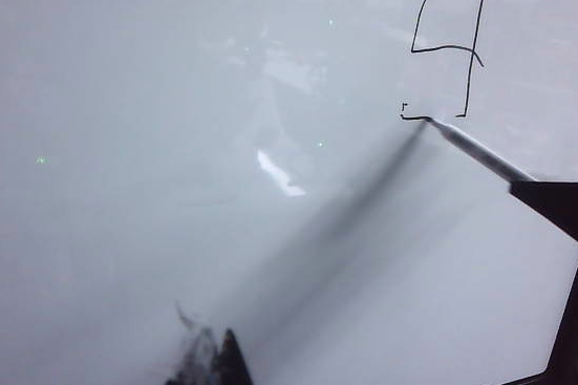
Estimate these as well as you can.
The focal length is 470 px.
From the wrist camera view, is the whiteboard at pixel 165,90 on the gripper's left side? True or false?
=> True
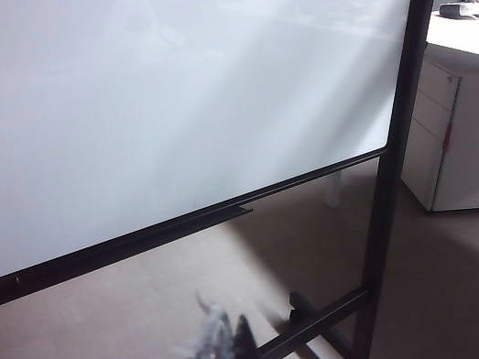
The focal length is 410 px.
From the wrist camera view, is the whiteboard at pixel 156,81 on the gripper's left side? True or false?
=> True
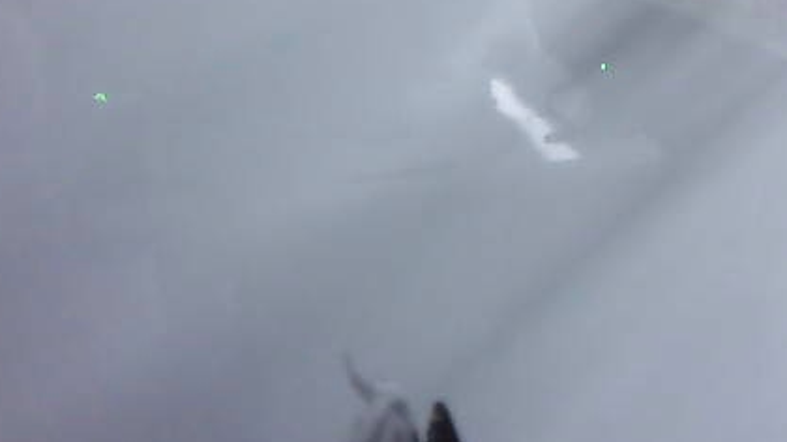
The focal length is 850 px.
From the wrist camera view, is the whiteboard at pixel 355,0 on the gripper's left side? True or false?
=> True
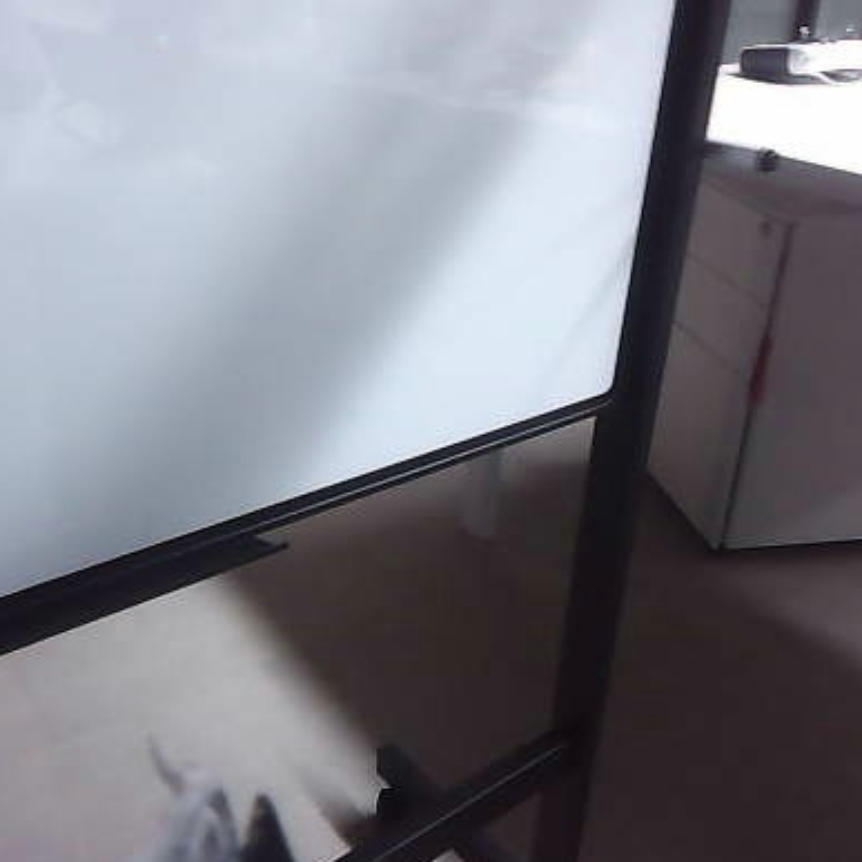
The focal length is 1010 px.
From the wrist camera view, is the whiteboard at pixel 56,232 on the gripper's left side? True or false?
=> True
